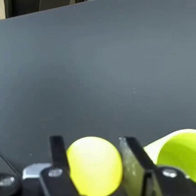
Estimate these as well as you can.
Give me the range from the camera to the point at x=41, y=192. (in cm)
Its depth is about 11.8 centimetres.
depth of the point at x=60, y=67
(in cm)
Roughly 46.7 centimetres from the viewpoint.
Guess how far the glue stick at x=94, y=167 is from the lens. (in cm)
The glue stick at x=94, y=167 sits about 16.7 centimetres away.
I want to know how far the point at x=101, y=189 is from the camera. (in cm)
Close to 16.4 centimetres.
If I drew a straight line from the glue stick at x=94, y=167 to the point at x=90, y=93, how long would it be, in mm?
About 301 millimetres apart.
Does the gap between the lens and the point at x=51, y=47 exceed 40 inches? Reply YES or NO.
NO.
